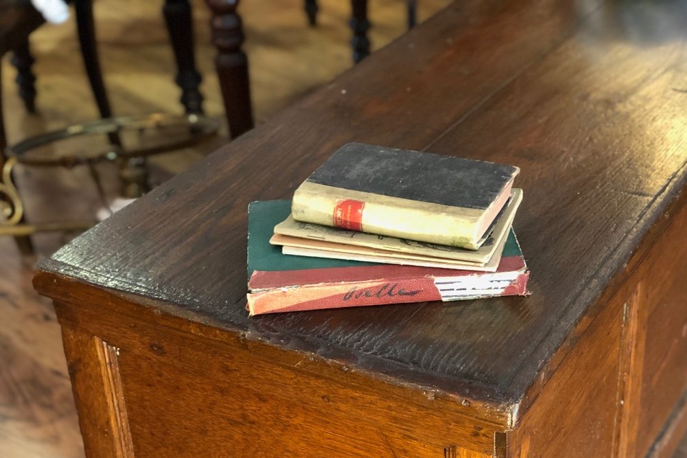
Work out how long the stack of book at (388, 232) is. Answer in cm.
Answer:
~22.4 cm
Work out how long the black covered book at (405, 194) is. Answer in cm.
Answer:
~18.0 cm
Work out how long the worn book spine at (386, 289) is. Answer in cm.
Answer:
~23.5 cm
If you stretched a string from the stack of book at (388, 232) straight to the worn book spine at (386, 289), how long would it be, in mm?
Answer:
~48 mm
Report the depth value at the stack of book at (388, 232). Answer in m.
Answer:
~1.351 m
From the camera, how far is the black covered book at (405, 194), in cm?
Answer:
~136.7 cm
